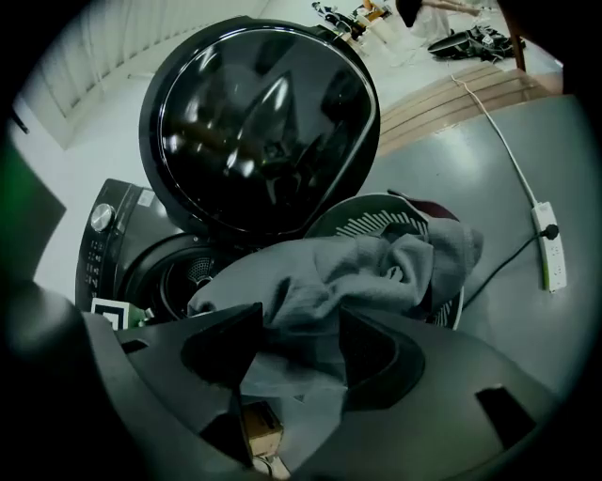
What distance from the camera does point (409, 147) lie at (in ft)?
1.415

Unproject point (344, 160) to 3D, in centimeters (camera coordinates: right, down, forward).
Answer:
(7.4, -13.2, 21.8)

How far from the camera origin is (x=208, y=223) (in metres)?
0.229

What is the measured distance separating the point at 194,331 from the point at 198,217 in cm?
23.5

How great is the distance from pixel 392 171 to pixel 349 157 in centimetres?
40.8

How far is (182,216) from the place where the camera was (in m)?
0.218

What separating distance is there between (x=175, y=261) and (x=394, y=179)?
2.379 ft

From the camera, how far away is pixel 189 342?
0.121ft

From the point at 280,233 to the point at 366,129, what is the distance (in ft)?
0.791

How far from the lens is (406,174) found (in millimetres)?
422

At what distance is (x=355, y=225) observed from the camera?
0.316 meters

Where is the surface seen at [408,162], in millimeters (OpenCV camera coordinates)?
(410, -288, 425)

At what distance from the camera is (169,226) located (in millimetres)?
250

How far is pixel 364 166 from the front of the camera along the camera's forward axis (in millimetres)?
275

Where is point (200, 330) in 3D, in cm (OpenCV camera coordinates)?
(-4.1, 3.8, 4.5)

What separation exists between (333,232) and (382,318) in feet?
0.950

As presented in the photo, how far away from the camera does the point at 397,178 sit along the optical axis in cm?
44.9
